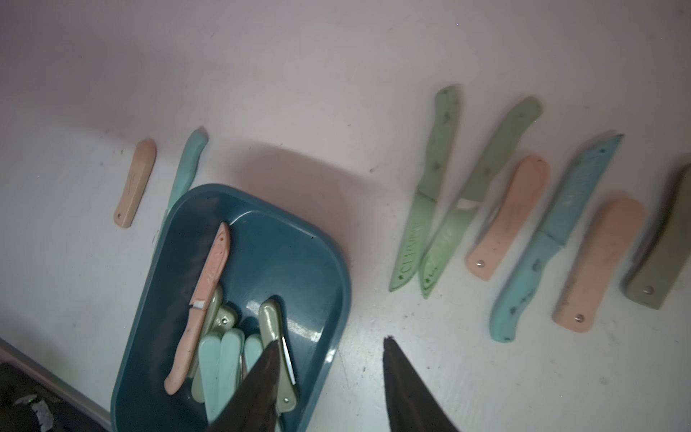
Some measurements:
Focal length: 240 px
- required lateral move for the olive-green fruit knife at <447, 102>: Right
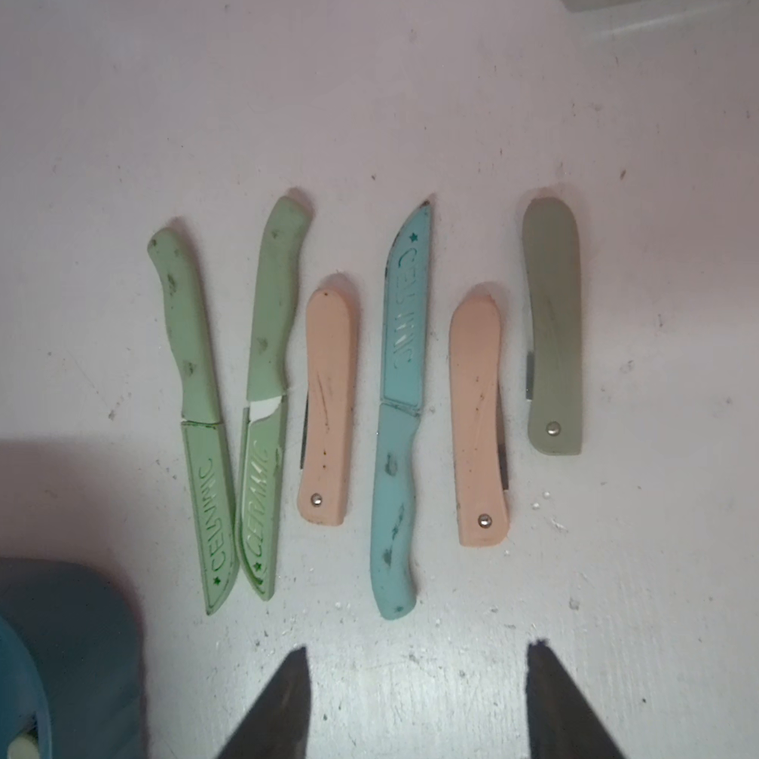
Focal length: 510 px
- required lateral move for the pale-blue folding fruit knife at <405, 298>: Left
